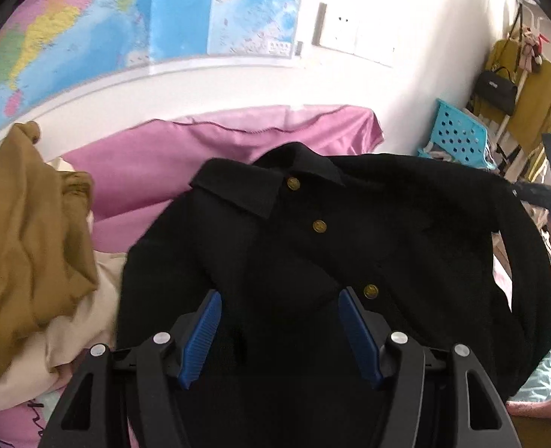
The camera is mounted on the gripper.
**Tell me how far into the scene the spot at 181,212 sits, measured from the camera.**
23.0 centimeters

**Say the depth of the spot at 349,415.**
12.3 centimeters

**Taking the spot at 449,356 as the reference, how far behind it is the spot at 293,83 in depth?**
28.7 centimeters

